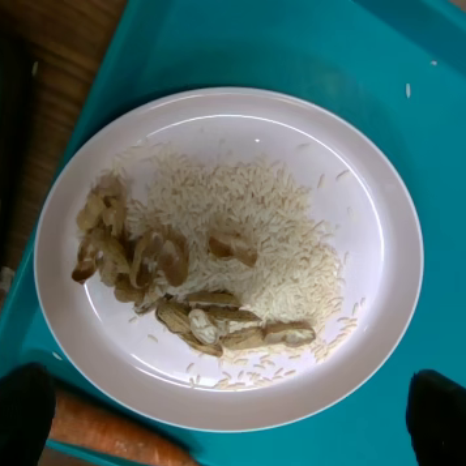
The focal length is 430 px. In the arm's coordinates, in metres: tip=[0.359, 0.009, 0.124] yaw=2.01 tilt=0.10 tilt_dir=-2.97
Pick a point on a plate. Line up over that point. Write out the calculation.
Plate: at (214, 124)
Where the gripper would land: (224, 224)
Gap right in the image ≈ -0.005 m
Gap up in the image ≈ 0.044 m
Image right, in the arm's axes = (cos(yaw), sin(yaw)) = (cos(2.01), sin(2.01)) = (-0.425, 0.905)
Image up, in the arm's axes = (-sin(yaw), cos(yaw)) = (-0.905, -0.425)
Move = gap right × image right + gap up × image up = -0.005 × (-0.425, 0.905) + 0.044 × (-0.905, -0.425) = (-0.038, -0.023) m
New position = tip + move = (0.359, 0.009) + (-0.038, -0.023) = (0.321, -0.014) m
Distance to move = √((-0.038)² + (-0.023)²) = 0.044 m
Lined up before the move (within 0.02 m)? 0.044 ≥ 0.02, so no
